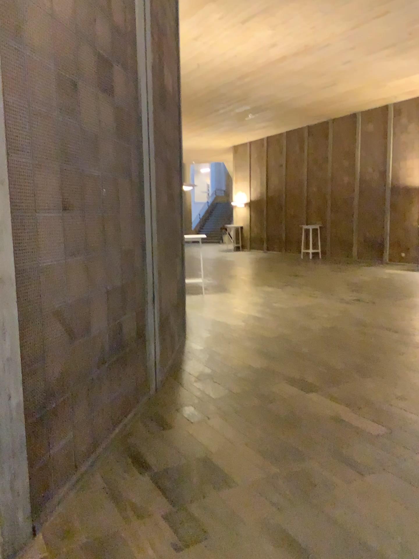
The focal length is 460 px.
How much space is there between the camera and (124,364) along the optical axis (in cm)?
342

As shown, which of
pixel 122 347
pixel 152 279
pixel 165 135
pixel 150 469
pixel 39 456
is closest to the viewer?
pixel 39 456

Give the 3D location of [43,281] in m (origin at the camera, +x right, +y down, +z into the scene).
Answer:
(-0.83, 0.04, 2.33)

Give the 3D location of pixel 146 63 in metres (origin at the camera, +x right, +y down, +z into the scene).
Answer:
(-0.50, -1.69, 3.73)

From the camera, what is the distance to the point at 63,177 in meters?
2.51

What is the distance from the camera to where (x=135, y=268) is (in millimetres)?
3598

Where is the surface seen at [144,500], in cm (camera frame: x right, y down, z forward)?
(-35, 124, 254)

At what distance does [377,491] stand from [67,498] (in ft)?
5.66

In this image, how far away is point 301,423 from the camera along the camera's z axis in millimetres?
3467

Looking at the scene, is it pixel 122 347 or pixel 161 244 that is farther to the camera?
pixel 161 244

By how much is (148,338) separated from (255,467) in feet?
4.87

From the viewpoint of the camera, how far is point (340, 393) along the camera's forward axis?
13.3 ft

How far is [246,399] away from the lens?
156 inches

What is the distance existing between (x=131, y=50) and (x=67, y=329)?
2.15 meters

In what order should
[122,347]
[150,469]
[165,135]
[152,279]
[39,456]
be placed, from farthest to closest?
[165,135]
[152,279]
[122,347]
[150,469]
[39,456]

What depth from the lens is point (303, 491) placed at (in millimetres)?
2598

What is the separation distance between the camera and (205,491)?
8.57 feet

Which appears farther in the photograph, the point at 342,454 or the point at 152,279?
the point at 152,279

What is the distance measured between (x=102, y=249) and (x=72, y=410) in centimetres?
101

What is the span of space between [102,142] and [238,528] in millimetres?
2380

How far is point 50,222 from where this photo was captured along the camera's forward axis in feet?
7.82

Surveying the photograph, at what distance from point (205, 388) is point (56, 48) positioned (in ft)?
9.70
